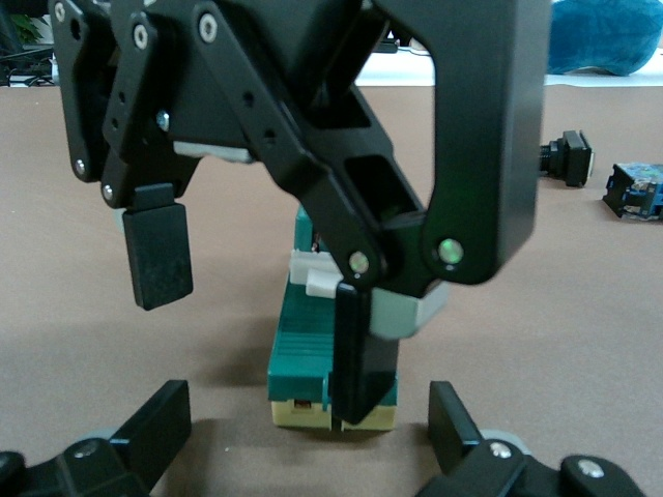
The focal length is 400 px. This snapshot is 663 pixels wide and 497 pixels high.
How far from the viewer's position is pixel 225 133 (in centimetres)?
10.6

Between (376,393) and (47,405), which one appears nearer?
(376,393)

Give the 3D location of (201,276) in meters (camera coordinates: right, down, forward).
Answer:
(-0.074, 0.013, 0.224)

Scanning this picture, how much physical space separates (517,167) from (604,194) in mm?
306

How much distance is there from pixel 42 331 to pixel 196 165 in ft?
0.384

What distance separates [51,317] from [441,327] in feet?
0.620

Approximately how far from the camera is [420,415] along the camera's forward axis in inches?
5.91

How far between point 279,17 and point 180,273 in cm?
10.1

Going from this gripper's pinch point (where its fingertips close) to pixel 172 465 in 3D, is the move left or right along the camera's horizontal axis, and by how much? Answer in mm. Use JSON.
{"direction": "left", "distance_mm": 44}

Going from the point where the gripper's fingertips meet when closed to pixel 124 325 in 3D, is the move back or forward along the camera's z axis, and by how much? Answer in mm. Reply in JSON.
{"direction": "forward", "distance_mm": 26}

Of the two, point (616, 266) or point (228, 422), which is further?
point (616, 266)

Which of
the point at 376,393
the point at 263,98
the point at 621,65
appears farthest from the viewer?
the point at 621,65

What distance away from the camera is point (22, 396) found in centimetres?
15.6

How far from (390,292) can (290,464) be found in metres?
0.077

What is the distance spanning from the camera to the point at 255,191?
1.051 feet

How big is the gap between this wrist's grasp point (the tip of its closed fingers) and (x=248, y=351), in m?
0.036

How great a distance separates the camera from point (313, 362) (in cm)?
13.3

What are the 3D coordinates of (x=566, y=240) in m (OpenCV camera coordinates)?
(0.150, -0.008, 0.258)

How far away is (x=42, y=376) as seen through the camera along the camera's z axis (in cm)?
16.4

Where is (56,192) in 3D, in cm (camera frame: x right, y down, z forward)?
(-22.3, -4.9, 31.8)

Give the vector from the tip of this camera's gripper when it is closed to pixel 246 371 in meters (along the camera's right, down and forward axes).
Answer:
(-0.027, -0.013, 0.003)

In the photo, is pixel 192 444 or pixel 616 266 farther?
pixel 616 266

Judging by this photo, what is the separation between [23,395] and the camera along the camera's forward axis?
156 millimetres

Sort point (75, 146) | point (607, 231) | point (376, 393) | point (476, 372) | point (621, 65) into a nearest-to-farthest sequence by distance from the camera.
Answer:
point (376, 393) → point (75, 146) → point (476, 372) → point (607, 231) → point (621, 65)

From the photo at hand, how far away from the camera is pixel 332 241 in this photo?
0.096 metres

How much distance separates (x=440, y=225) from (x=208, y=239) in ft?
0.669

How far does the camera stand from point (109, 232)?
0.265 meters
